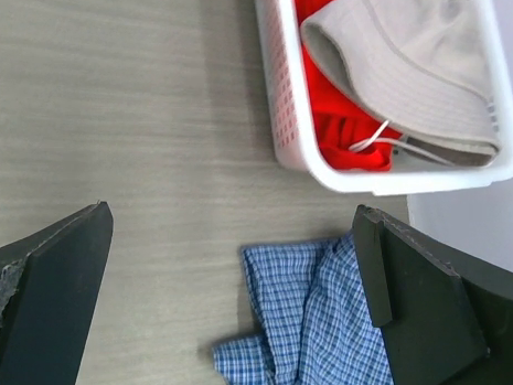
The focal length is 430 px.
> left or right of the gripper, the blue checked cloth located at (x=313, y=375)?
Looks like right.
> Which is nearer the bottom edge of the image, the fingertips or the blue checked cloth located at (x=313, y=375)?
The blue checked cloth located at (x=313, y=375) is closer to the bottom edge than the fingertips.
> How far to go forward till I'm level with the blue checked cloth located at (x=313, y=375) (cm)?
1.3 centimetres or so.
